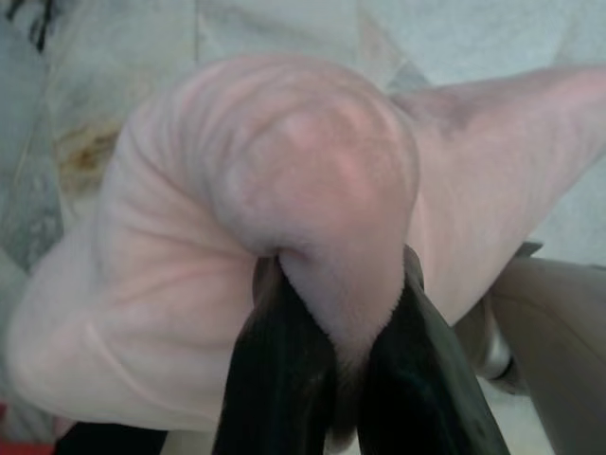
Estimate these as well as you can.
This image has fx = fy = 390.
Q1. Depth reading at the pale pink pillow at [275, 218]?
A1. 0.059 meters

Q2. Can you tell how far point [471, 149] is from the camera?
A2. 0.161 meters

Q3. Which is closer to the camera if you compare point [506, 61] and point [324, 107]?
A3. Point [324, 107]

